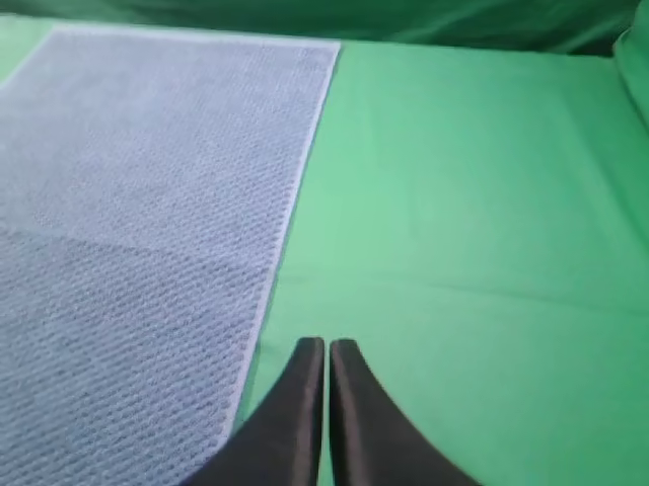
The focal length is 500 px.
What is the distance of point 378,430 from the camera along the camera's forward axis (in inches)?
3.11

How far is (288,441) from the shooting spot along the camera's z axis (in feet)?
0.249

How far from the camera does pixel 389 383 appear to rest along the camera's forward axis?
0.773ft

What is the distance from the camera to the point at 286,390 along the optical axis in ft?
0.301

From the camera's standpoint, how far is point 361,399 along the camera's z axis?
0.290 feet

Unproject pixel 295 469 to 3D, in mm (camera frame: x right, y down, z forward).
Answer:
(-4, 32, 69)

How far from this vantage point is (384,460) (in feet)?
0.233

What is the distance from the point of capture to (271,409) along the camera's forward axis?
85mm

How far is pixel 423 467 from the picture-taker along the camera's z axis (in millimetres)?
69

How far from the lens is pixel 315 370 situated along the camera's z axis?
100 mm
